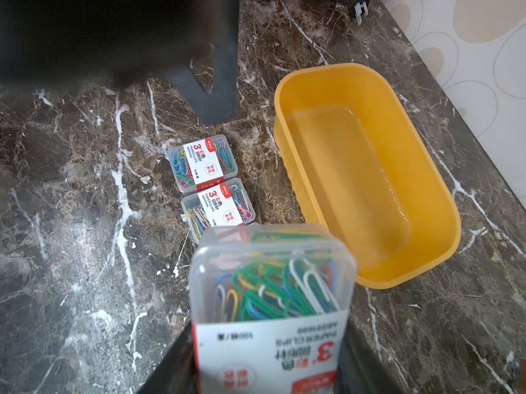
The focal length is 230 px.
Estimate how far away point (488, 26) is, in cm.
36.4
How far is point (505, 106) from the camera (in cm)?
37.6
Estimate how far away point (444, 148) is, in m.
0.368
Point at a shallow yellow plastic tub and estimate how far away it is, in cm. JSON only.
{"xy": [369, 187], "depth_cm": 31.2}
